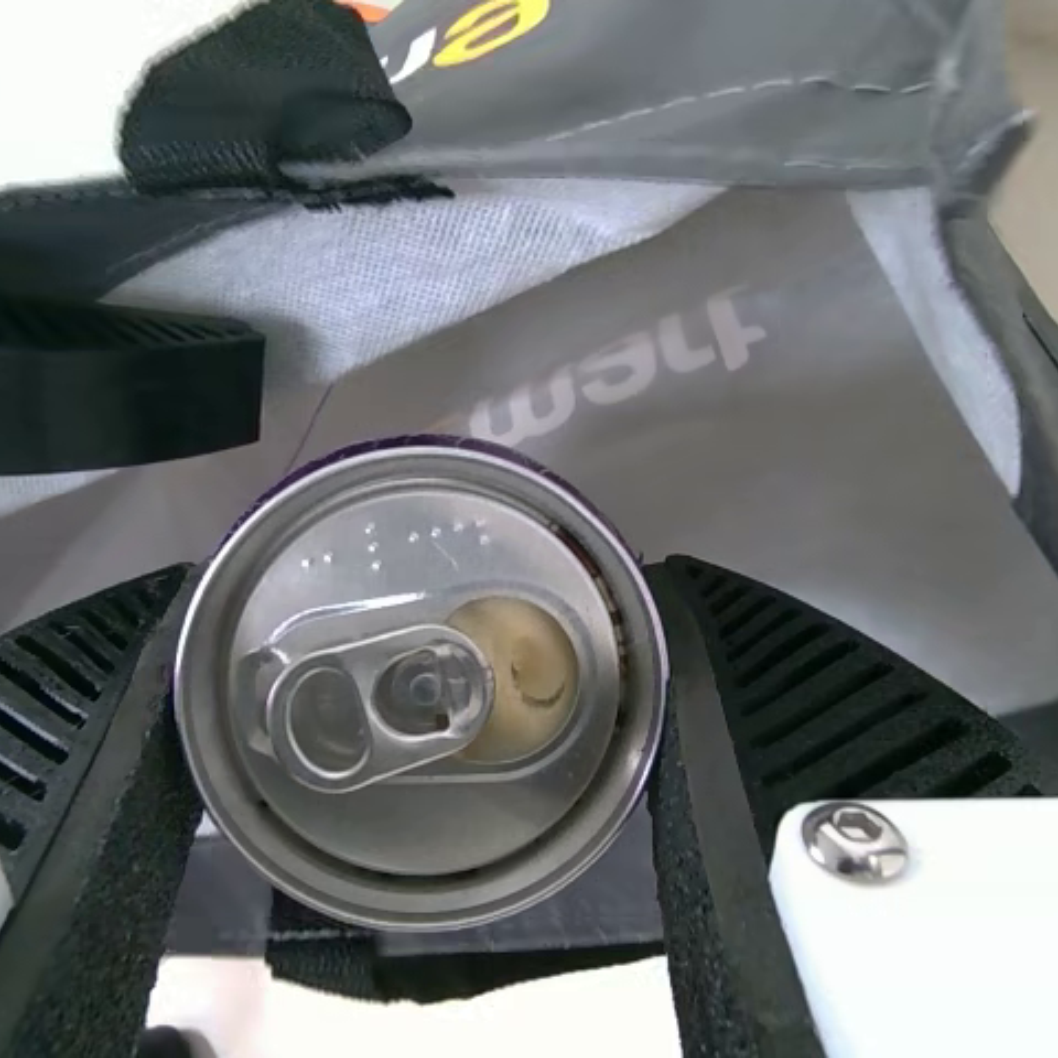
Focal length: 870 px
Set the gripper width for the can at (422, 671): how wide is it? 5.4 centimeters
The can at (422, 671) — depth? 9.4 centimeters
